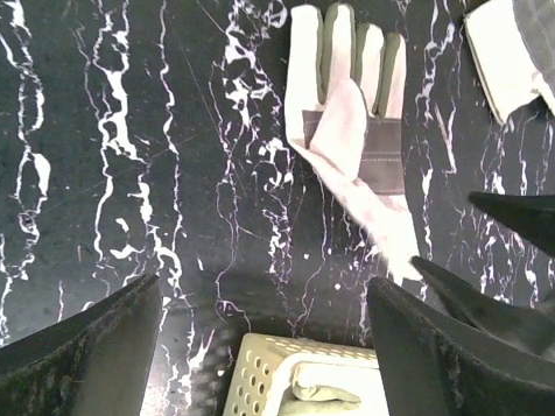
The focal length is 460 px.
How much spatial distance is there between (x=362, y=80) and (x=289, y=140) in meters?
0.093

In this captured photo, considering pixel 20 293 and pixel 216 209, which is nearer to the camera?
pixel 20 293

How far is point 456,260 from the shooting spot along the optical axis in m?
0.527

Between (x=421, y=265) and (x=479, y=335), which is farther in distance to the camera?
(x=421, y=265)

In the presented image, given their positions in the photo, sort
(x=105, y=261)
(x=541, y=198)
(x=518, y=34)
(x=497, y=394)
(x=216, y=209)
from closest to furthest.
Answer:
1. (x=497, y=394)
2. (x=541, y=198)
3. (x=105, y=261)
4. (x=216, y=209)
5. (x=518, y=34)

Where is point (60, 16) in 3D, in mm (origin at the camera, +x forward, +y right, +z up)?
(305, -145, 128)

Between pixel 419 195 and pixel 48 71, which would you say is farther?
pixel 419 195

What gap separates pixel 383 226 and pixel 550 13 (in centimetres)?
37.7

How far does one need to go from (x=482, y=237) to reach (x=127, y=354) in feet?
1.705

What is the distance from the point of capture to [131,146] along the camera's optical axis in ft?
1.089

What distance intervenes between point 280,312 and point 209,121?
0.177 metres

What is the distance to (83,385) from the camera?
86 millimetres

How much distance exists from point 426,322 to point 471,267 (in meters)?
0.485

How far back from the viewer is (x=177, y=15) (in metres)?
0.346

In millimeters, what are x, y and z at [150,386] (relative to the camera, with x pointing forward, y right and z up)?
(347, -99, -139)

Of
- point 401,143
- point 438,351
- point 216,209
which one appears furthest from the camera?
point 401,143

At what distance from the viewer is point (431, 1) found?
484 millimetres

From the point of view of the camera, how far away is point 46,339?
88 mm

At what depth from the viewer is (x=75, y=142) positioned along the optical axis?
312 mm

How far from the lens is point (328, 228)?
0.428 m

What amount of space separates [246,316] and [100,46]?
23.8 cm

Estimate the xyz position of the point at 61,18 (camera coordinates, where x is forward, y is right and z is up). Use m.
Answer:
(0.305, -0.144, 0.127)

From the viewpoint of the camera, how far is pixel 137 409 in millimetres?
119
